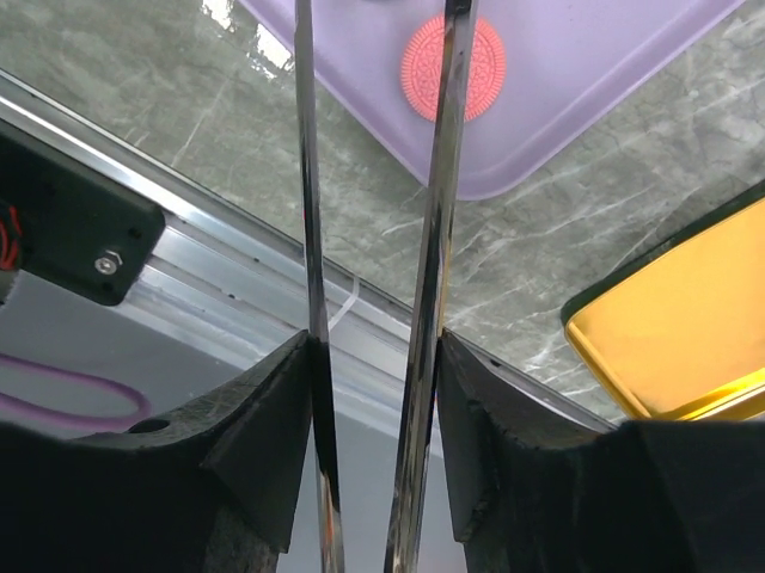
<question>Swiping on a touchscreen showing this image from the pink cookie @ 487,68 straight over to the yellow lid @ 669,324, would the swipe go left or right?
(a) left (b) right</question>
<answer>(b) right</answer>
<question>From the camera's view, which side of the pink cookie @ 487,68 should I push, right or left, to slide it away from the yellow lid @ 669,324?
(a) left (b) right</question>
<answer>(b) right</answer>
